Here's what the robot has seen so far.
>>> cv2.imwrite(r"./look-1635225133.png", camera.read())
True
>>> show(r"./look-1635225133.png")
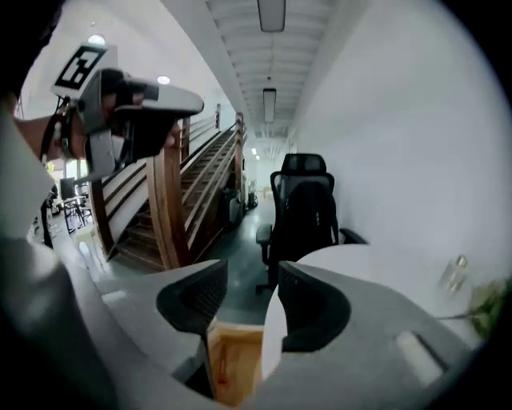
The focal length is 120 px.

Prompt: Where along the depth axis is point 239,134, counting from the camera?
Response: Looks like 2.411m.

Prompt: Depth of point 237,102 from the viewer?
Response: 1.976m.

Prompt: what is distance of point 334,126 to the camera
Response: Approximately 0.906m.

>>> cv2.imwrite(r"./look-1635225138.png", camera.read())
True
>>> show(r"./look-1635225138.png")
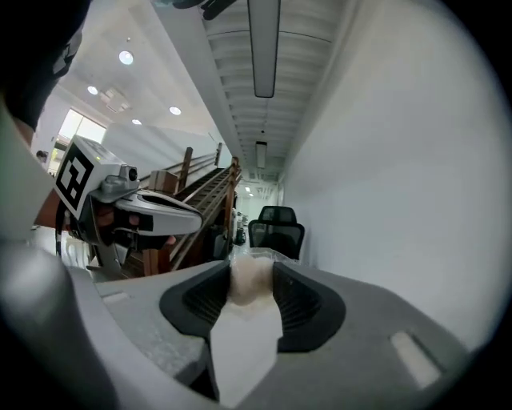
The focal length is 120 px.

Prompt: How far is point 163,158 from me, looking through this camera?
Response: Point 163,158 sits about 2.370m away.

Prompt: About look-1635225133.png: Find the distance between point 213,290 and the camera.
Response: 0.088m or so.

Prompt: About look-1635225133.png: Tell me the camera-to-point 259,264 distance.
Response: Around 1.364m.

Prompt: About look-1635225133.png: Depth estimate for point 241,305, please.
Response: About 0.846m.

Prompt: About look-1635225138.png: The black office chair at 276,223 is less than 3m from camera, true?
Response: Yes.

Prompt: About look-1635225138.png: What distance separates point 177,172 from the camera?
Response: I'd say 2.899m.

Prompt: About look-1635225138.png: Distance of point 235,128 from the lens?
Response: 2.060m.

